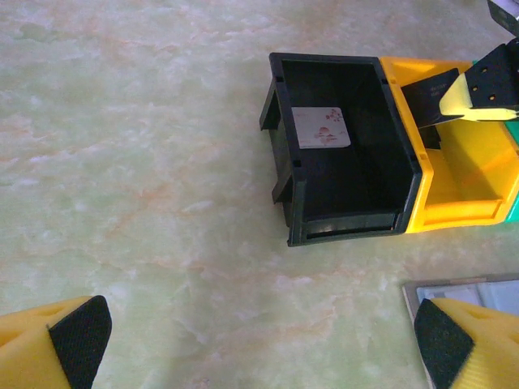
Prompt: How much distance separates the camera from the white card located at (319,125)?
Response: 37.4 cm

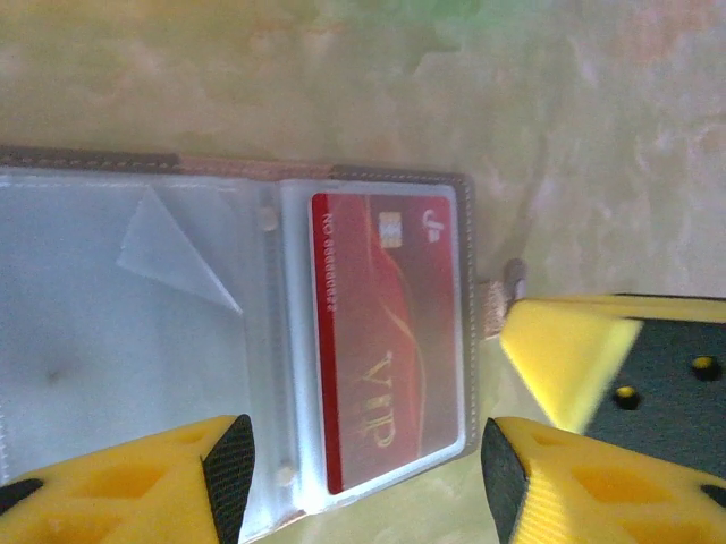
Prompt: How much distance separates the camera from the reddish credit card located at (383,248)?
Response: 13.5 cm

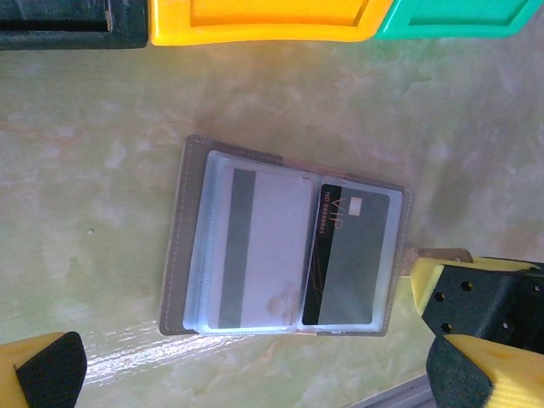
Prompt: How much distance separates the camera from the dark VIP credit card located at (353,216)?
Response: 22.2 cm

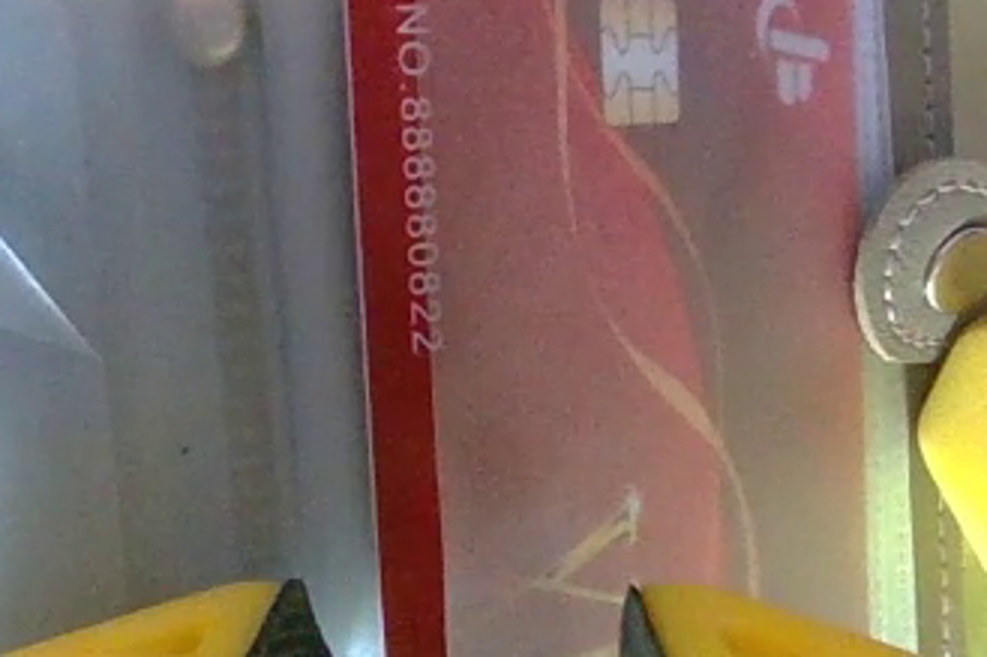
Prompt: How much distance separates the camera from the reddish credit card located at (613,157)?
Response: 10.7 cm

